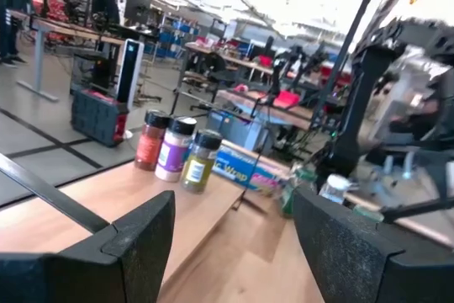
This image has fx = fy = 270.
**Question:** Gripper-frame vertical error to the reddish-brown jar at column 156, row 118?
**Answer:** Down by 4.4 cm.

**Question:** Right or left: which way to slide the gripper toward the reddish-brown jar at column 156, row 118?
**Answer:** Left!

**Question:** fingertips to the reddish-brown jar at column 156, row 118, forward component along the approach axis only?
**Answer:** 35.1 cm.

